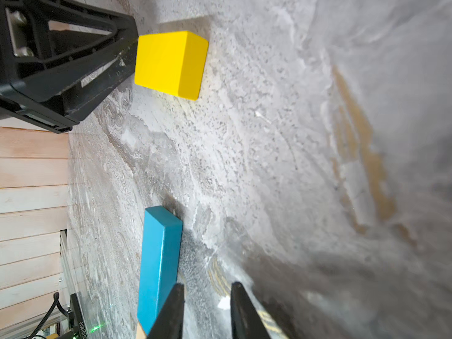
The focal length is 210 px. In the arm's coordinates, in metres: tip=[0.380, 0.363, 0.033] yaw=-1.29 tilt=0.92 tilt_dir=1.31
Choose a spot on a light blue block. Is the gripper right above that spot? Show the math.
Light blue block: at (162, 226)
Going straight down, the gripper lands at: (235, 281)
Gap right in the image ≈ -0.047 m
Gap up in the image ≈ 0.020 m
Image right, in the arm's axes = (cos(yaw), sin(yaw)) = (cos(-1.29), sin(-1.29)) = (0.277, -0.961)
Image up, in the arm's axes = (-sin(yaw), cos(yaw)) = (0.961, 0.277)
Move = gap right * image right + gap up * image up = -0.047 * (0.277, -0.961) + 0.020 * (0.961, 0.277) = (0.006, 0.051) m
New position = tip + move = (0.380, 0.363) + (0.006, 0.051) = (0.386, 0.414) m
Length of the move = sqrt(0.006^2 + 0.051^2) = 0.051 m
Lined up (within 0.02 m)? 0.051 >= 0.02, so no
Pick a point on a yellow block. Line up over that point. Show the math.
Yellow block: at (170, 53)
Going straight down, the gripper lands at: (235, 281)
Gap right in the image ≈ -0.032 m
Gap up in the image ≈ 0.113 m
Image right, in the arm's axes = (cos(yaw), sin(yaw)) = (cos(-1.29), sin(-1.29)) = (0.277, -0.961)
Image up, in the arm's axes = (-sin(yaw), cos(yaw)) = (0.961, 0.277)
Move = gap right * image right + gap up * image up = -0.032 * (0.277, -0.961) + 0.113 * (0.961, 0.277) = (0.100, 0.062) m
New position = tip + move = (0.380, 0.363) + (0.100, 0.062) = (0.480, 0.425) m
Length of the move = sqrt(0.100^2 + 0.062^2) = 0.118 m
Already lined up (within 0.02 m)? 0.118 >= 0.02, so no
